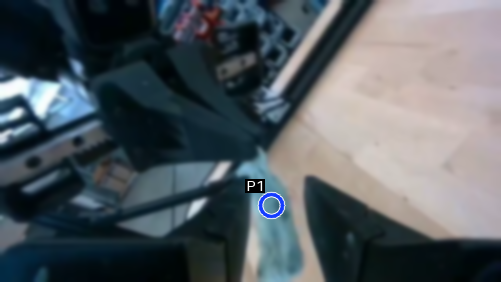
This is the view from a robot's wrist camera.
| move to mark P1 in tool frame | left by 0.3 cm; down by 0.3 cm; back by 1.0 cm |
